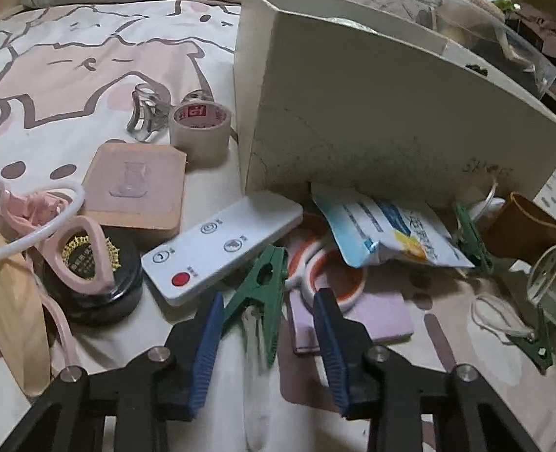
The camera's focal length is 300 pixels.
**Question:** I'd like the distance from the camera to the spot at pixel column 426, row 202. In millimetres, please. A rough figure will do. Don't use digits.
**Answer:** Two hundred seven millimetres.

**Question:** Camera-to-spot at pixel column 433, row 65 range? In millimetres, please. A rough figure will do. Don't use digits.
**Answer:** One hundred twenty-four millimetres.

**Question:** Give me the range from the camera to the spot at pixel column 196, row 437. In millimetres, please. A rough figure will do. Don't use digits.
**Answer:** Ninety-one millimetres.

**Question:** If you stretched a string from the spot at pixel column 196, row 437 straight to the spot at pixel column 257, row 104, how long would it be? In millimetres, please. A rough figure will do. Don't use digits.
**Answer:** One hundred fifty millimetres.

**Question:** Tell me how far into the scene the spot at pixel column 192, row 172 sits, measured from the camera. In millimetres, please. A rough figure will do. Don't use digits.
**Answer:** One hundred ninety-three millimetres.

